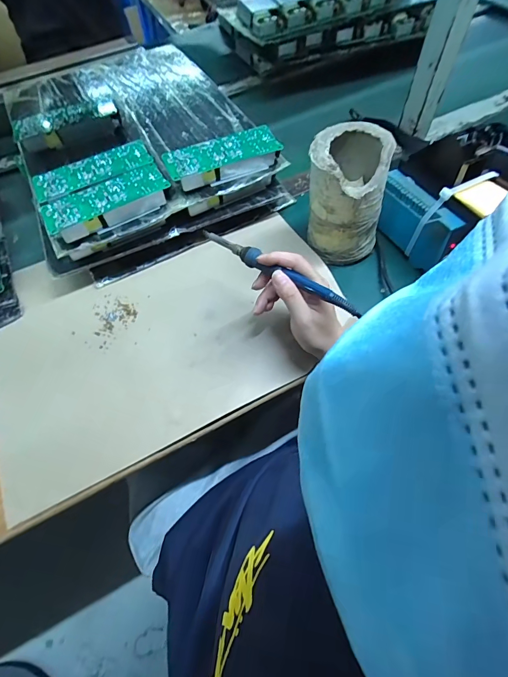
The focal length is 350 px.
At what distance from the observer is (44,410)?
1.471 feet

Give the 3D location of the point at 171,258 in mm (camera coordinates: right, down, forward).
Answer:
(-126, -123, 546)

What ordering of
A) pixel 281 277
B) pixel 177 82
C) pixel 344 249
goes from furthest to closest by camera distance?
pixel 177 82, pixel 344 249, pixel 281 277

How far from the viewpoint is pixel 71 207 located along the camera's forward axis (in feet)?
1.516

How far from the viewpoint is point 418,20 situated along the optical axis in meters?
0.847

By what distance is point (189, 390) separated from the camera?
44.7 centimetres

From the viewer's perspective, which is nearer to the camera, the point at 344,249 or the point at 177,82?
the point at 344,249

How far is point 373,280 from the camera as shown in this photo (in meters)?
0.520

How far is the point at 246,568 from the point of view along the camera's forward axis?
0.792 ft

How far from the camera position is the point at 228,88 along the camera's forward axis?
827 mm

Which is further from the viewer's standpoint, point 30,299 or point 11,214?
point 11,214

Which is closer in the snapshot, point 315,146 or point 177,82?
point 315,146

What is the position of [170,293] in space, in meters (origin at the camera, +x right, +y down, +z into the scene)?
(-0.123, -0.066, 0.521)

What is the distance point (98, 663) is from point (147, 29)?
1848 millimetres

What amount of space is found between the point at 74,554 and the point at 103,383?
69.8 cm

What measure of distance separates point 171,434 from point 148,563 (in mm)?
248

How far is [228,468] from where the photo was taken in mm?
534

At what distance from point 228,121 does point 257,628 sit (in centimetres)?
65.7

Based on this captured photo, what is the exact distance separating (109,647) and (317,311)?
1063mm

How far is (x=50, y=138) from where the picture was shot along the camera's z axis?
0.568 m

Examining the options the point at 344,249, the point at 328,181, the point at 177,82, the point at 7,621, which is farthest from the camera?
the point at 7,621

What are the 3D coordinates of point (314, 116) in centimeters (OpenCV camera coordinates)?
(13.2, -48.1, 77.0)

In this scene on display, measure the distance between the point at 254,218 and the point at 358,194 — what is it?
0.638 feet
